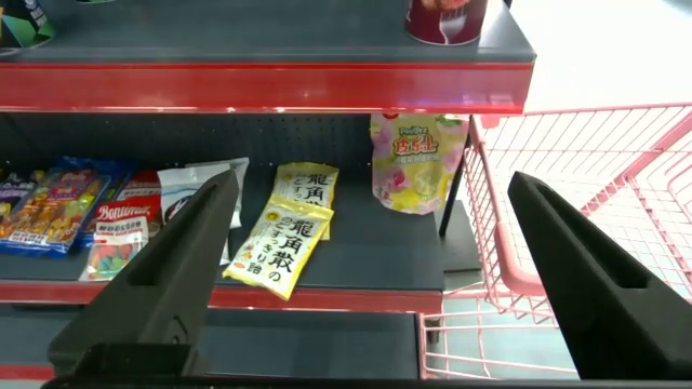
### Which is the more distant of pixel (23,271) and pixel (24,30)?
The more distant is pixel (23,271).

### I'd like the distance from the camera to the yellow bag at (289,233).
It's 65.0 centimeters away.

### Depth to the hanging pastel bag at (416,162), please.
That's 64.7 centimeters.

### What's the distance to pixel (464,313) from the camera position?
Approximately 103.5 centimeters.

